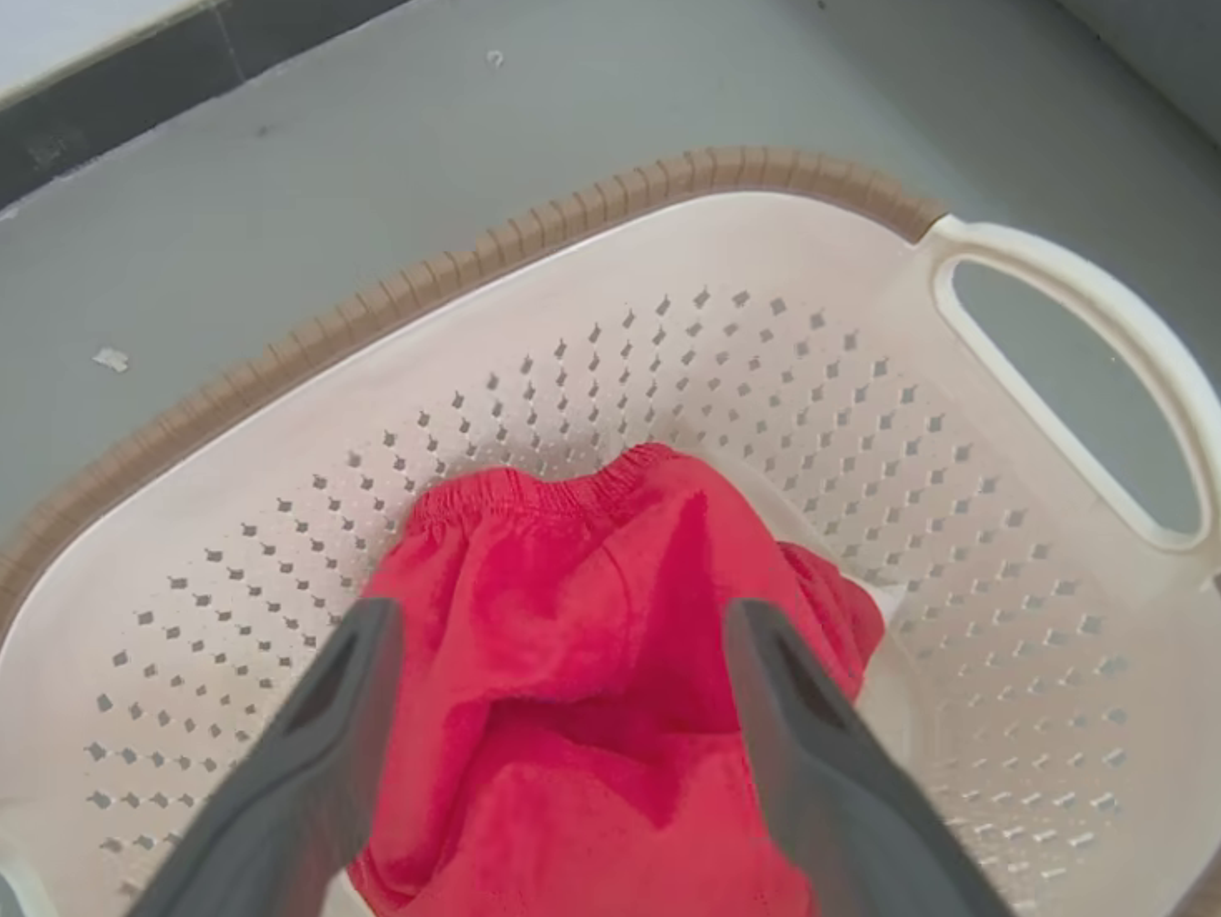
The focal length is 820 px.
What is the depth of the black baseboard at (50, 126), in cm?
38.7
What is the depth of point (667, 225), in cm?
23.9
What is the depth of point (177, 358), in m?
0.393
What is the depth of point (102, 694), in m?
0.237
